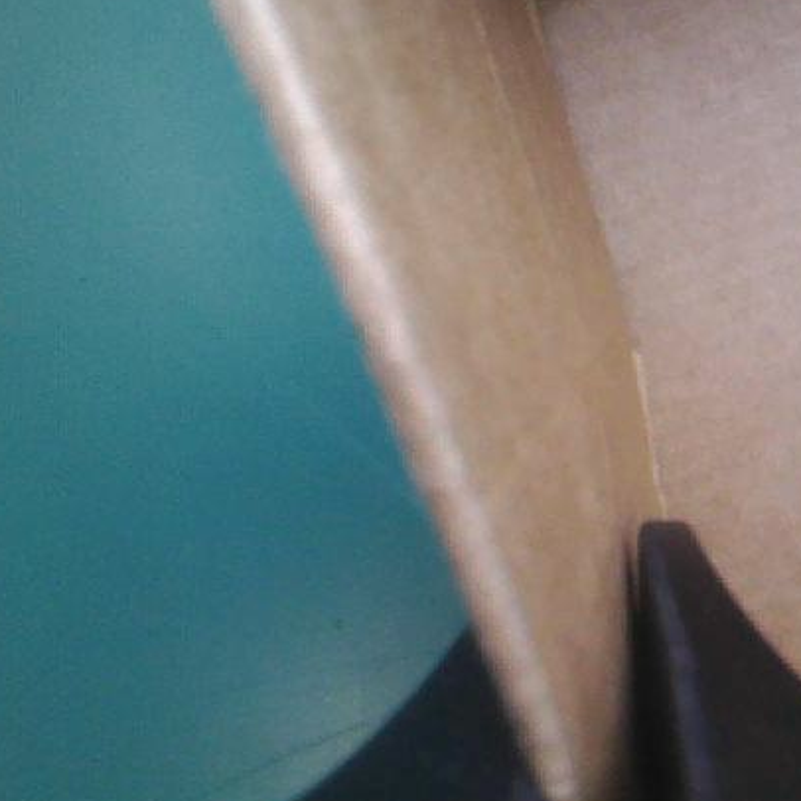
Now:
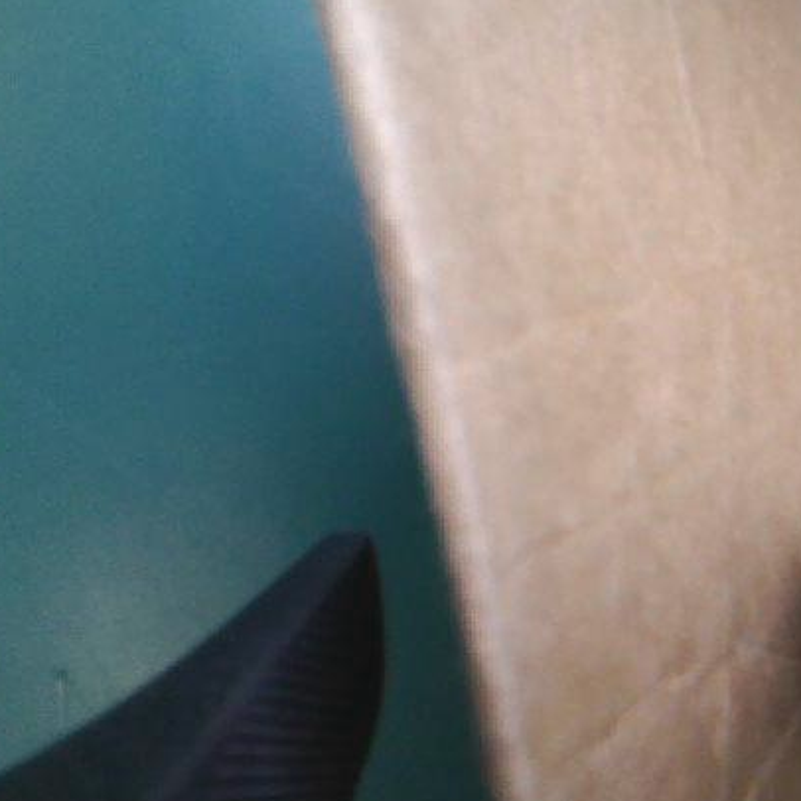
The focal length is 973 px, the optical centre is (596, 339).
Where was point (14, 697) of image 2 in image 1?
[302, 628]
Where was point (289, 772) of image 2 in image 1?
on the gripper
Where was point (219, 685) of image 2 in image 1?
on the gripper
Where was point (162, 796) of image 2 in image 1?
on the gripper
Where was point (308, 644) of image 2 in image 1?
on the gripper
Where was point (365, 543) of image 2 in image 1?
on the gripper
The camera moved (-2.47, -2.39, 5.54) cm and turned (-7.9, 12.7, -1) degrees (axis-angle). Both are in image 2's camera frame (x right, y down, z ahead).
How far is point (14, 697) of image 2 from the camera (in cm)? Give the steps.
Same point in image 1: (302, 628)
Lens distortion: too large to triangulate
Depth ≈ 16.3 cm
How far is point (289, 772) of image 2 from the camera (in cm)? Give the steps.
Same point in image 1: it moves with the camera, so can't triangulate
Depth ≈ 9.0 cm
